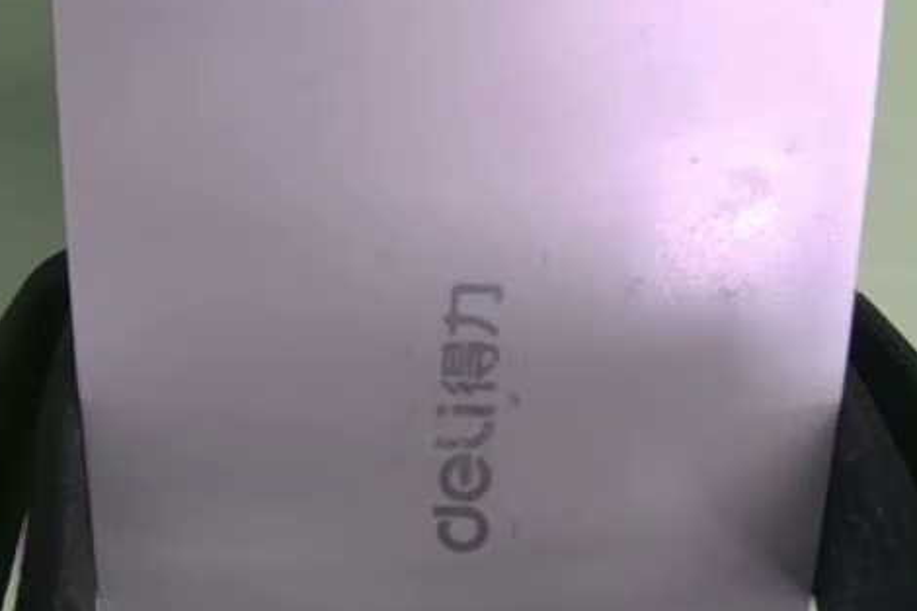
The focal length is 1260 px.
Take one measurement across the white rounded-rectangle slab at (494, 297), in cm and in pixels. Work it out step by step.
Actual size ≈ 6.5 cm
Opposite edges: (75, 297), (849, 297)
Size in the image = 849 - 75 = 774 px
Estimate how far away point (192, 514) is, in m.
0.11
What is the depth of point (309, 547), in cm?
11.2
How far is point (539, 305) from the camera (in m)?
0.10
